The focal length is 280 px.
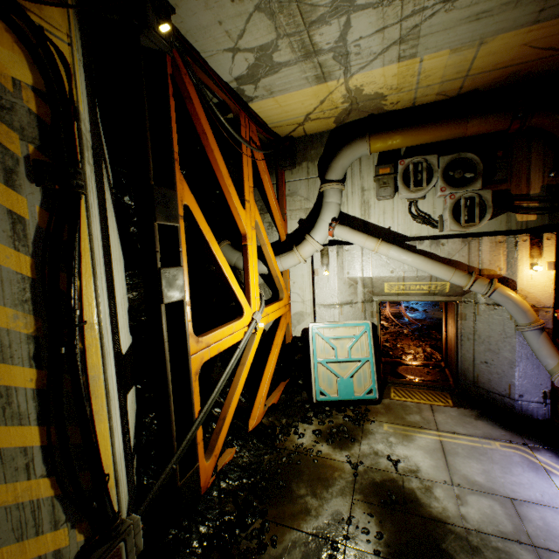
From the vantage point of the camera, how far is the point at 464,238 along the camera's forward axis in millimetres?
6438

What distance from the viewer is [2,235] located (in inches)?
84.1

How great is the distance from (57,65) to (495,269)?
26.2ft

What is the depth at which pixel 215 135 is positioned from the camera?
19.4 feet

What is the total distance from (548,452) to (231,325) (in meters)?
6.30

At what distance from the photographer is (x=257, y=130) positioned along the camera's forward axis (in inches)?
268

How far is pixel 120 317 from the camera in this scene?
166 inches

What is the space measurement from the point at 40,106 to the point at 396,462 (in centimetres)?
687

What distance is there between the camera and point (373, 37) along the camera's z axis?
4332mm

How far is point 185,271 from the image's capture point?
409 centimetres

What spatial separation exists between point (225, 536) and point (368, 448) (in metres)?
2.98

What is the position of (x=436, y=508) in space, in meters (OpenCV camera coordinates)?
(2.33, 3.41, 4.15)

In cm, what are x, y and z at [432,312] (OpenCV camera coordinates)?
(875, 187, 1596)

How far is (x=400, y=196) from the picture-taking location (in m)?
6.78

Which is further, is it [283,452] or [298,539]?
[283,452]

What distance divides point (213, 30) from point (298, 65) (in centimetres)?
154

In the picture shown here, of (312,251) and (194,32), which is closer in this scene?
(194,32)

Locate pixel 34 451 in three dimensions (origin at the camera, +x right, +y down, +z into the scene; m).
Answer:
(-2.02, 1.42, 2.31)

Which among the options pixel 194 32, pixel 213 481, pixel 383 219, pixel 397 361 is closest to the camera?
pixel 194 32

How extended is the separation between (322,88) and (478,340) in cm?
674

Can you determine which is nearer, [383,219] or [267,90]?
[267,90]

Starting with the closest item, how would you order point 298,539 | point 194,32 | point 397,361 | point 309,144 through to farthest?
point 298,539
point 194,32
point 309,144
point 397,361

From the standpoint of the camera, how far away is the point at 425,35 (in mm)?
4352
